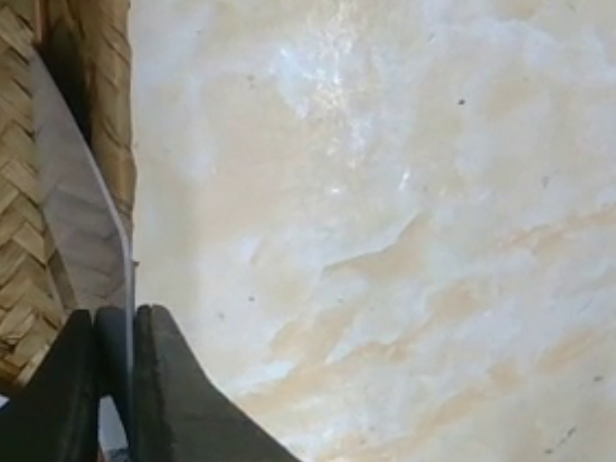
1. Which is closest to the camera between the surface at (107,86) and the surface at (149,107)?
the surface at (107,86)
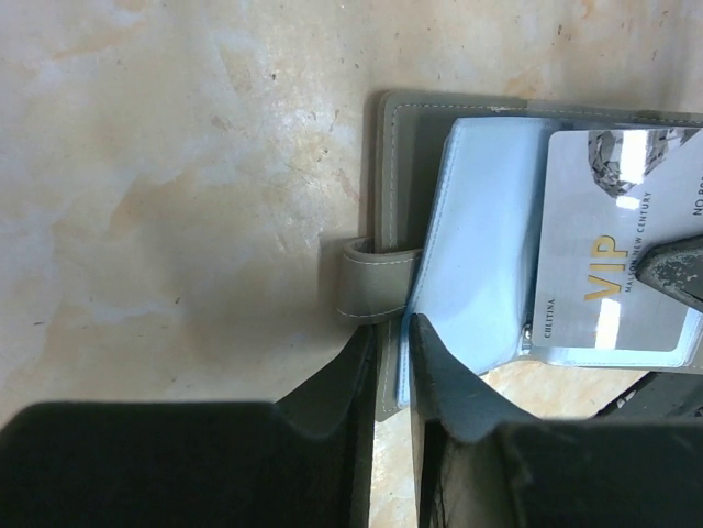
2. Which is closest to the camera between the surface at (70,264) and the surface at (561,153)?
the surface at (70,264)
